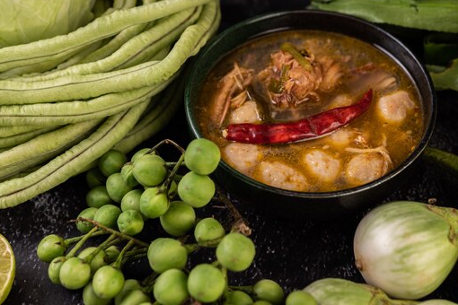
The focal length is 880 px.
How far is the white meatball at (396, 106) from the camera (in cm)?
50.6
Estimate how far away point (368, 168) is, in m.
0.478
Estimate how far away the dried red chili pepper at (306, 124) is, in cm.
49.6
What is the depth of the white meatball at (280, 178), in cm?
47.7
